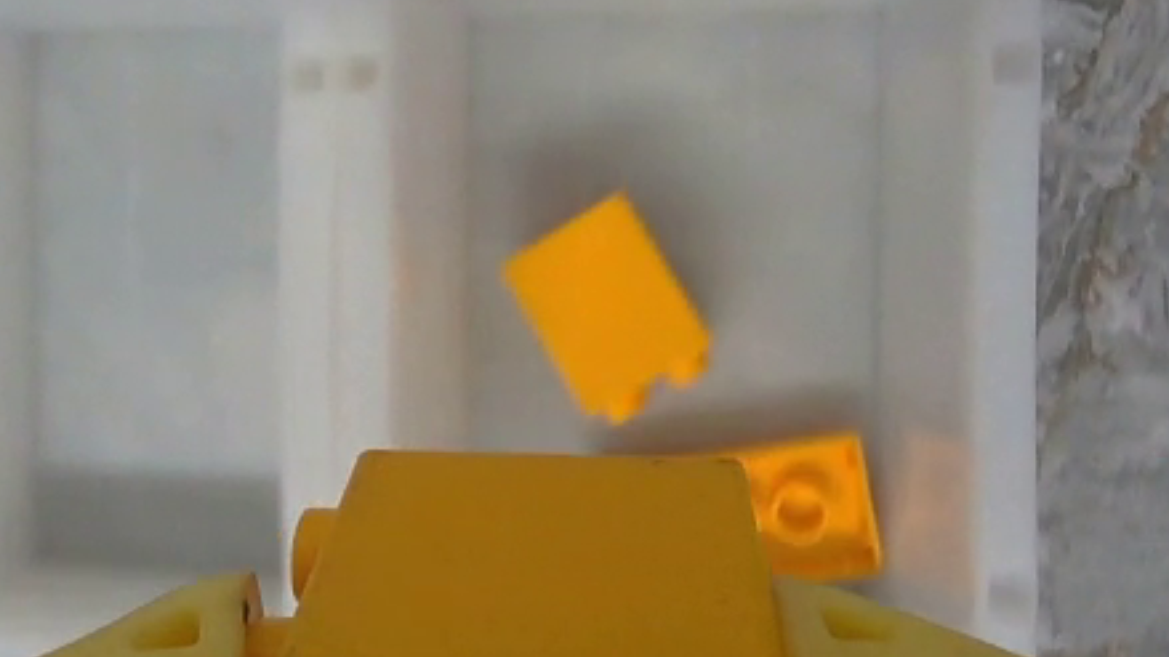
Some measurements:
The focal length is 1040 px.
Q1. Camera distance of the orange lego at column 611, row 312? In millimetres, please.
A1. 223 mm

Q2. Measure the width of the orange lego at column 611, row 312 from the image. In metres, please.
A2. 0.031 m

